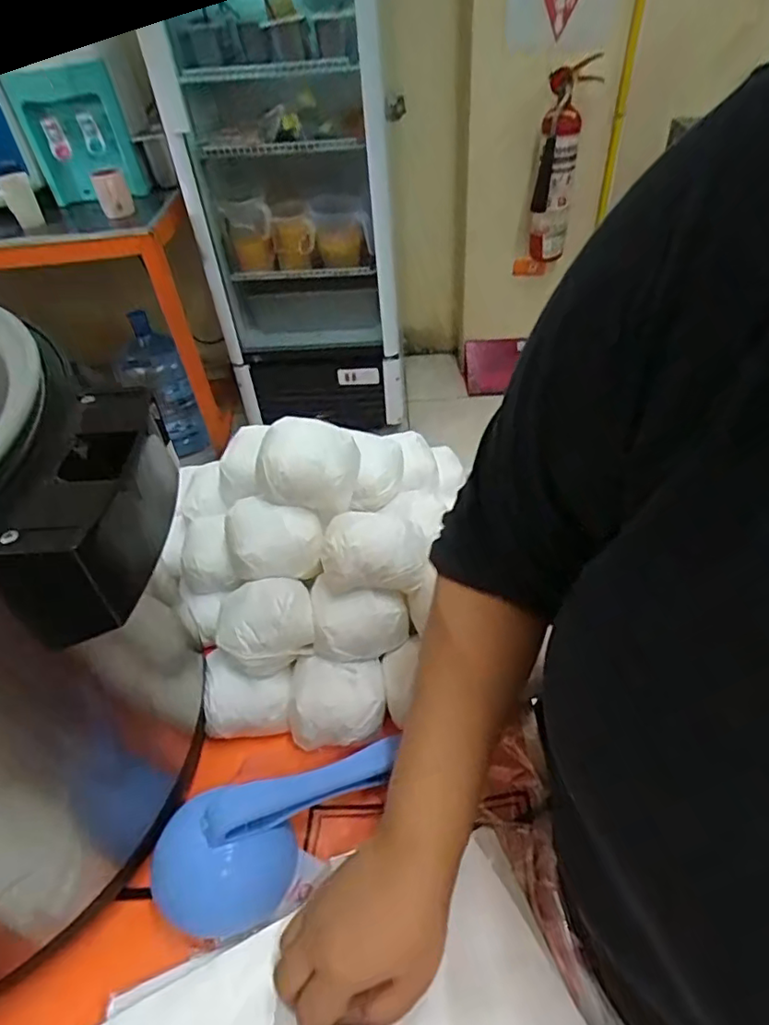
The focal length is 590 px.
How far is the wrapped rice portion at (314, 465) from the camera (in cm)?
51.5
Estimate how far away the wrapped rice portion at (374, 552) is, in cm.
49.3
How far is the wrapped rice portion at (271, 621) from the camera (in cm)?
48.9
